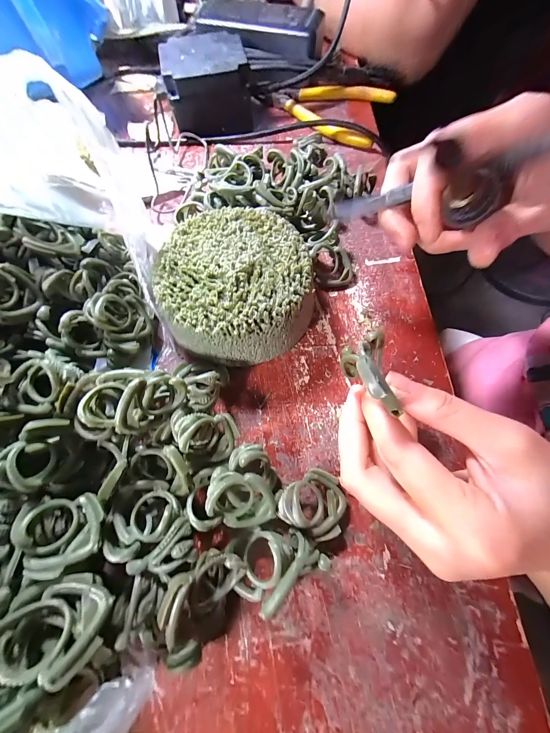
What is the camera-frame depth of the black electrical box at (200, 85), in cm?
26.8
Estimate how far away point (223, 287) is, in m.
0.160
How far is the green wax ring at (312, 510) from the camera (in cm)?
14.5
